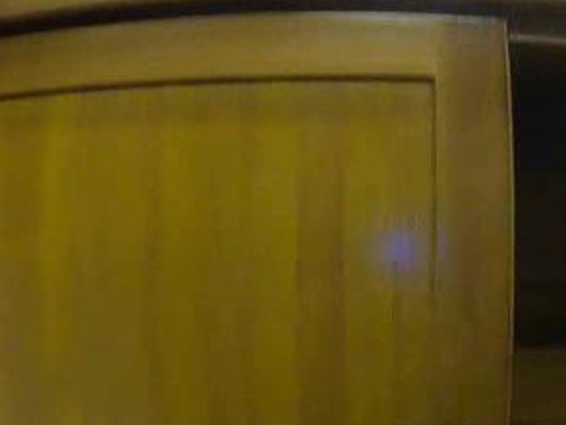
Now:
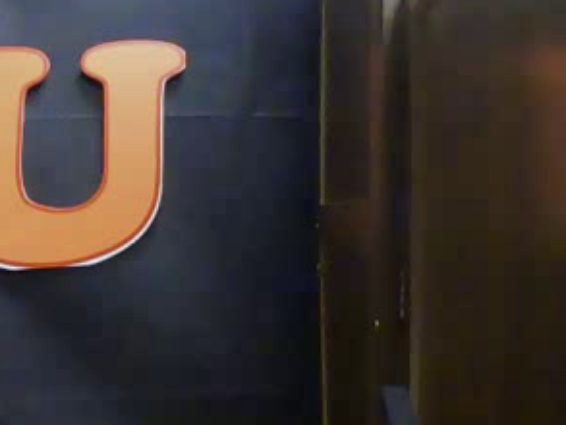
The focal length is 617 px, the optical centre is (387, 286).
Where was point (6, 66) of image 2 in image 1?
out of view
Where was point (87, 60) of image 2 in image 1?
out of view
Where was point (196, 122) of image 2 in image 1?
hidden
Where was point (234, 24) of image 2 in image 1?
hidden
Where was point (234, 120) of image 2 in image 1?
hidden
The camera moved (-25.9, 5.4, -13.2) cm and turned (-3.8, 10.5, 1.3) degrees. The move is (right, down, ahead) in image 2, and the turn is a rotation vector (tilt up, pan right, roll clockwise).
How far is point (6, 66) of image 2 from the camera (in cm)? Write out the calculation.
Same point in image 1: out of view, so can't triangulate
Estimated depth: about 56.1 cm
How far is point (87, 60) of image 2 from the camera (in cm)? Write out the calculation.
Same point in image 1: out of view, so can't triangulate
Estimated depth: about 60.1 cm
